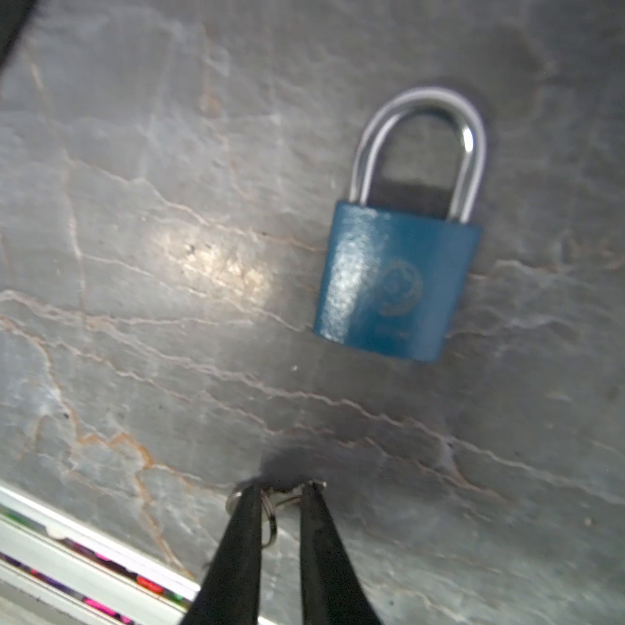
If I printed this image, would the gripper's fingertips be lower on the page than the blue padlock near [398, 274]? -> yes
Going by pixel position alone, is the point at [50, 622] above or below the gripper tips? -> below
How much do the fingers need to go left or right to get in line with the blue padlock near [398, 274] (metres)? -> 0.022 to the right
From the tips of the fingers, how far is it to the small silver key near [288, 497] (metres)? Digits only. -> 0.006
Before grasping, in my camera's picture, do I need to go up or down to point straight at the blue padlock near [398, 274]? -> up
